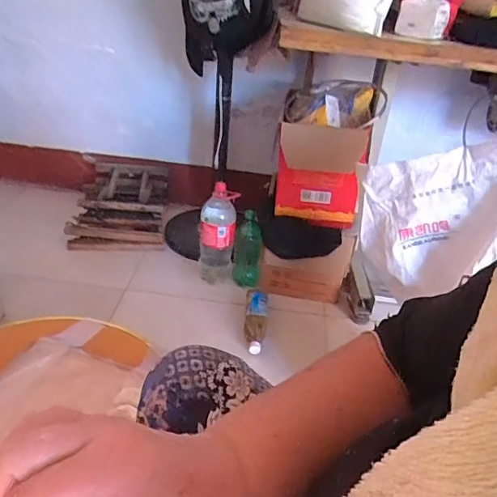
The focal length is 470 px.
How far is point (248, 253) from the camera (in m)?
1.39
